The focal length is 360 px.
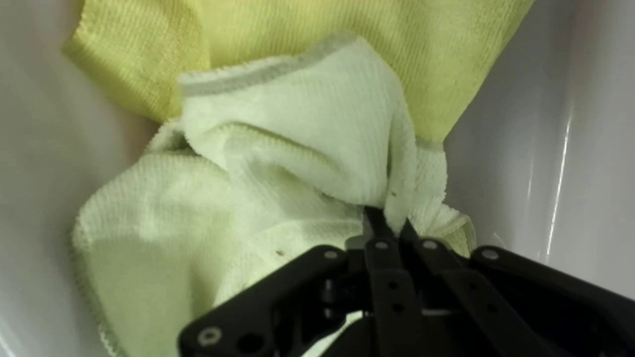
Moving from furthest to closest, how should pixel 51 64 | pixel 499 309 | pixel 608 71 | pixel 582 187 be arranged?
pixel 582 187 > pixel 608 71 > pixel 51 64 > pixel 499 309

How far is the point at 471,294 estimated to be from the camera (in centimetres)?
9.4

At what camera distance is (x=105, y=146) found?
150mm

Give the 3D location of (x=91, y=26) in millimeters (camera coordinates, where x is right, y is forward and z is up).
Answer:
(-83, 133, 56)

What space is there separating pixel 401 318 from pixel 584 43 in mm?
170

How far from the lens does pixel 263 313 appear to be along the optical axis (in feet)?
0.301

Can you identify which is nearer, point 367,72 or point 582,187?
point 367,72

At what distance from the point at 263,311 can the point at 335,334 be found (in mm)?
40

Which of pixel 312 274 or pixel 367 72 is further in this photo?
pixel 367 72

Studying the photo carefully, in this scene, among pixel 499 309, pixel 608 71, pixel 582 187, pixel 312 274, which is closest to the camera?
pixel 499 309

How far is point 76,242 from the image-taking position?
0.132m

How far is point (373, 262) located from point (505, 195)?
12.7 centimetres

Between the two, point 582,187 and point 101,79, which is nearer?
point 101,79

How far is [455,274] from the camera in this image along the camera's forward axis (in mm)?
102

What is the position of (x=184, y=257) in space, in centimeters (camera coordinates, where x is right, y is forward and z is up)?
(-5.6, 15.2, -3.2)

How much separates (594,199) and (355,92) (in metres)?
0.164

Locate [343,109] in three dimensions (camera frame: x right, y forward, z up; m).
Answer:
(0.009, 0.139, 0.027)

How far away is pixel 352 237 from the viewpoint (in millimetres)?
146

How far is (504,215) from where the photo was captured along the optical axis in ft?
0.691

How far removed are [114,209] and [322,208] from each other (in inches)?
3.16

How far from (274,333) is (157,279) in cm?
7.7

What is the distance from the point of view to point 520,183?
7.98 inches

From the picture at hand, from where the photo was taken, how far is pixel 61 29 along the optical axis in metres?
0.133
